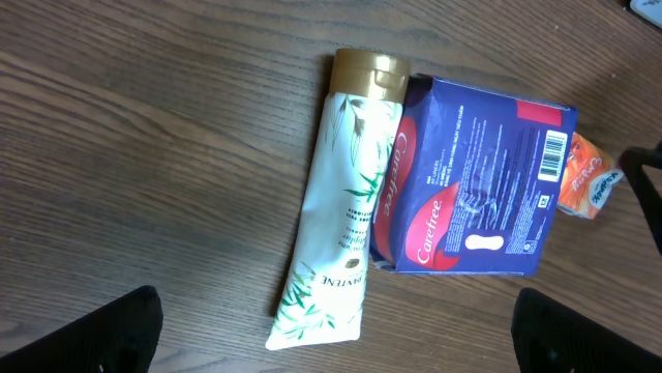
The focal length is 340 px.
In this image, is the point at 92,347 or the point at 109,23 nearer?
the point at 92,347

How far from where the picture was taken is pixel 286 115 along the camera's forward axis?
228 millimetres

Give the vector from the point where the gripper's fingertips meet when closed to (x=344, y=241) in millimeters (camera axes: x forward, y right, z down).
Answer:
(115, 9, 0)

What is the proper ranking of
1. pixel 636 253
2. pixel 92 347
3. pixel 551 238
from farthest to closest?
1. pixel 636 253
2. pixel 551 238
3. pixel 92 347

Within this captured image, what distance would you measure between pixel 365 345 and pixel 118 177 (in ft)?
0.744

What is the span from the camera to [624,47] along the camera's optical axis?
28.3cm

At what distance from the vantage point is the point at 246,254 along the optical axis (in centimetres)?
24.2

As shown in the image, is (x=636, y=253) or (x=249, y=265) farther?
(x=636, y=253)

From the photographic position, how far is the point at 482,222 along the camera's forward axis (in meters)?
0.215

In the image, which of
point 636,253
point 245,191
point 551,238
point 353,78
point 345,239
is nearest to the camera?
point 353,78

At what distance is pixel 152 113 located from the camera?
0.209 meters

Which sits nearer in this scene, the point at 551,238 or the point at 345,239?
the point at 345,239

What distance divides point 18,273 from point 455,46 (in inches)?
13.06

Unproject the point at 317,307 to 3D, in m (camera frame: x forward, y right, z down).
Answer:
(0.227, -0.011, 0.081)

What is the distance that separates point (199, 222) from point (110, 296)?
78 mm

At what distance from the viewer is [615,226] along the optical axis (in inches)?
12.78

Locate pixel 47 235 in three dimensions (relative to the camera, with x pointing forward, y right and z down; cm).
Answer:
(20.9, -18.0, 3.0)

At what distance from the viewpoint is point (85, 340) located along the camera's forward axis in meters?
0.066

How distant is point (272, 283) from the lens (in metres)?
0.251

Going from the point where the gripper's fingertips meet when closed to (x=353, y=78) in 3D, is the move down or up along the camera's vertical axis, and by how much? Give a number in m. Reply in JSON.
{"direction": "up", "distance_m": 0.095}

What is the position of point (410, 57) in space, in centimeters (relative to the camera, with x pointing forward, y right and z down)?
(24.1, 5.6, -9.4)

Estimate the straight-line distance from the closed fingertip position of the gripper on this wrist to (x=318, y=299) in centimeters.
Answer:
13.6

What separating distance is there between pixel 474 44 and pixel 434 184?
125 mm

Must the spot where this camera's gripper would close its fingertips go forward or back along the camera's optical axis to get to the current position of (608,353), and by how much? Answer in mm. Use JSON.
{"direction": "back", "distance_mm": 33}

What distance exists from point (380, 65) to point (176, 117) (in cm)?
13.1

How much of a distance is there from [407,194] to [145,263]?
0.180 meters

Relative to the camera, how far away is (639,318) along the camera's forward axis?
36.0 centimetres
